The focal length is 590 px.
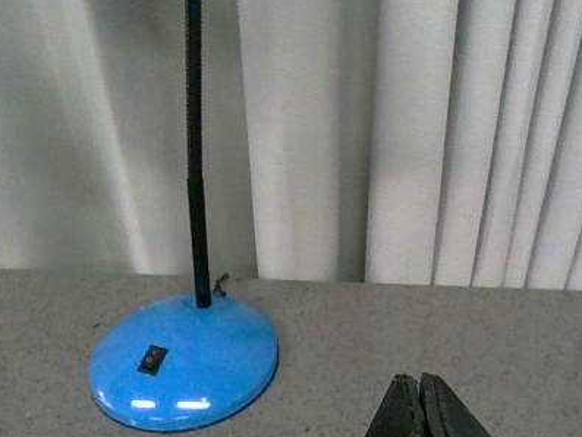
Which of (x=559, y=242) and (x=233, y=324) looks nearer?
(x=233, y=324)

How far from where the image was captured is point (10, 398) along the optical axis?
1.399 feet

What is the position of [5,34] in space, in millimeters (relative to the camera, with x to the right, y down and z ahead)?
(-222, -143, 491)

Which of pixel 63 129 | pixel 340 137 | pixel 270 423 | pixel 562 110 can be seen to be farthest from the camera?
pixel 63 129

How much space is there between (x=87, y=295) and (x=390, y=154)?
29.3cm

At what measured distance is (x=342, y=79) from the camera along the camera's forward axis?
0.457m

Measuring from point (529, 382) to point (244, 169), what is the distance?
0.290 meters

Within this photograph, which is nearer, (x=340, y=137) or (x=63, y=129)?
(x=340, y=137)

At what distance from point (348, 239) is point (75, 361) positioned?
0.819 ft

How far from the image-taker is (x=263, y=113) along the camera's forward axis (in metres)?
0.461

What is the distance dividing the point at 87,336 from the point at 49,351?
2.9 centimetres

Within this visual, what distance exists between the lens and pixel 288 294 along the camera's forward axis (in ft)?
1.710

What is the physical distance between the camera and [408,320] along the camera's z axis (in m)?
0.479

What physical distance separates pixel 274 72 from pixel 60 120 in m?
0.220

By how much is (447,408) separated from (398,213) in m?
0.414

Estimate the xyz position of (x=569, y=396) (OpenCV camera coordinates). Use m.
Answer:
(0.201, 0.129, 0.394)

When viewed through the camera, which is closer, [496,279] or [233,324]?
[233,324]

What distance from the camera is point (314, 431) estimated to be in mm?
382

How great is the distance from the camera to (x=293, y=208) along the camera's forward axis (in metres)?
0.500

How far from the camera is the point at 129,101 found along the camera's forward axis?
0.473m

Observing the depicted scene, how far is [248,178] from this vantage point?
0.518m

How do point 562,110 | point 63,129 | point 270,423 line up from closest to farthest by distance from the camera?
1. point 270,423
2. point 562,110
3. point 63,129

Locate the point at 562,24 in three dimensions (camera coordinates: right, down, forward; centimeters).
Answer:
(18.4, -13.3, 38.8)
